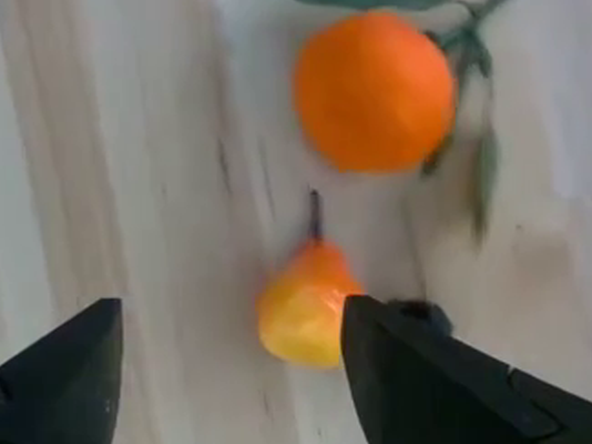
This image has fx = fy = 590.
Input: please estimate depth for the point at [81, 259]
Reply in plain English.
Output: 18 cm.
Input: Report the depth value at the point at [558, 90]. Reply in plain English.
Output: It's 20 cm away.
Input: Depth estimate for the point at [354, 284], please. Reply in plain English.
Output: Close to 18 cm.
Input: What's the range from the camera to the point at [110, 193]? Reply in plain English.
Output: The camera is 18 cm from the point at [110, 193].
